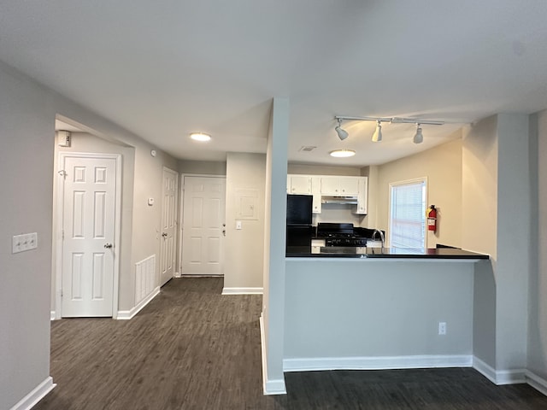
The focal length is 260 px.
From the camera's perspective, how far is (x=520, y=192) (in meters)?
2.25

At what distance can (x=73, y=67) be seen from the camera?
1.65 metres

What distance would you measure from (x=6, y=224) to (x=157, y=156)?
2.51 m

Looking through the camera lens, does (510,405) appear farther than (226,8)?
Yes

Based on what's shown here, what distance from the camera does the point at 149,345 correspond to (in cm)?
268

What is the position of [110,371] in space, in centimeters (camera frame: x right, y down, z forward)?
(-143, 146, 225)

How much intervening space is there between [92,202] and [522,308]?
466 centimetres

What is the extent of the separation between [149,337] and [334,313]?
2029 millimetres

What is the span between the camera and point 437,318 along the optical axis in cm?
247

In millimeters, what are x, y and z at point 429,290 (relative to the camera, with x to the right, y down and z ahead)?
(1498, 825, 2471)

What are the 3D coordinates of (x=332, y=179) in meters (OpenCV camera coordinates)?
(1.19, -0.51, 5.16)

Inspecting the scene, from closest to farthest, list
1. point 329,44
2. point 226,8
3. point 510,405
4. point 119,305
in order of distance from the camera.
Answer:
point 226,8 → point 329,44 → point 510,405 → point 119,305

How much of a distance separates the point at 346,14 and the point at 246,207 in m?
3.31

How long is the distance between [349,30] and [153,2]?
90cm

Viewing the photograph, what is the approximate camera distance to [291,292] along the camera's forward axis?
2.35 meters

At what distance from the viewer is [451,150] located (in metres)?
3.22

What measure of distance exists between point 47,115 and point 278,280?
2198 mm

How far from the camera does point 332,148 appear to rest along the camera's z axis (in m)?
3.79

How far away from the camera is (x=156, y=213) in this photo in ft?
13.4

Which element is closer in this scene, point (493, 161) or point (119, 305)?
point (493, 161)

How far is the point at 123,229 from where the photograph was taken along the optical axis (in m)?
3.26

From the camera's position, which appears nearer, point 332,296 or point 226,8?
point 226,8

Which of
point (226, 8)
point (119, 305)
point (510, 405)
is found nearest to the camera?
point (226, 8)
